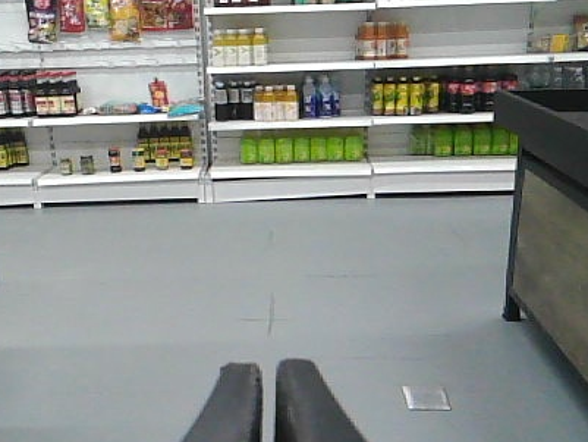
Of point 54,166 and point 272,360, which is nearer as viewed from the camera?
point 272,360

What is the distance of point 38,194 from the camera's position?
394.3 centimetres

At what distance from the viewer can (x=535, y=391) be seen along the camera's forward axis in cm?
202.6

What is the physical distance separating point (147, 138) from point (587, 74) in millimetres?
2440

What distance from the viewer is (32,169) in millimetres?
4177

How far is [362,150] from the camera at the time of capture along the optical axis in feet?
13.71

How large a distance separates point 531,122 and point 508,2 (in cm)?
214.5

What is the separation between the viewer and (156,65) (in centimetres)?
414.5

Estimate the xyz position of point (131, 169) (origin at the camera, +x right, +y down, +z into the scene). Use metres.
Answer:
(-0.932, -0.293, 4.113)

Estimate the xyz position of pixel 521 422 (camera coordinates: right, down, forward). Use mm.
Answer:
(577, 514, 1885)

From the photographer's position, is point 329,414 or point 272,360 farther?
point 272,360

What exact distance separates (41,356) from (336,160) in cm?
227.7

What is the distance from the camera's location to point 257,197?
3987 mm

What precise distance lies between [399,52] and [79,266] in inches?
81.53

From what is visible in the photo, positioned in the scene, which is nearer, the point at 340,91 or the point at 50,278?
the point at 50,278

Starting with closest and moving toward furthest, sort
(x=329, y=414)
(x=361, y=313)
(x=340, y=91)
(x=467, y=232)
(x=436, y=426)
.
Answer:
(x=329, y=414) < (x=436, y=426) < (x=361, y=313) < (x=467, y=232) < (x=340, y=91)

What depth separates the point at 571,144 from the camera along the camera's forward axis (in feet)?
5.58

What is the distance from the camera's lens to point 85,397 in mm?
2023

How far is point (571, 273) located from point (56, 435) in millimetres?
1389

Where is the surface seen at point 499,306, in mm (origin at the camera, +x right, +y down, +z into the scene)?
(716, 299, 2585)

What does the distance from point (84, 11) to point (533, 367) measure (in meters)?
3.08

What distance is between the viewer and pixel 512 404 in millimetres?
1962

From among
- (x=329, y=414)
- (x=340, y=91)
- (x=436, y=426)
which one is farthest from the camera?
(x=340, y=91)
